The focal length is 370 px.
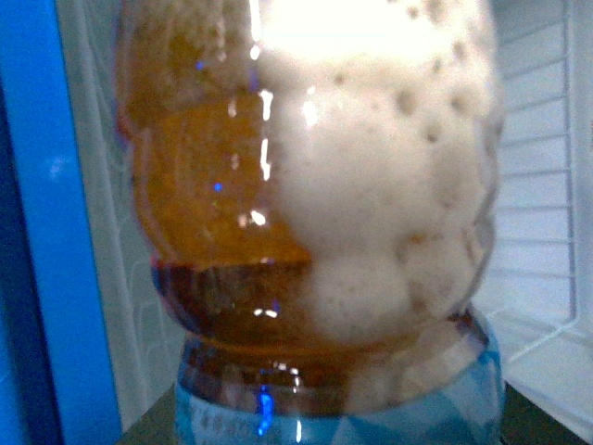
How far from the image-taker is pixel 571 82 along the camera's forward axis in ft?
1.129

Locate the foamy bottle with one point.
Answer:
(306,232)
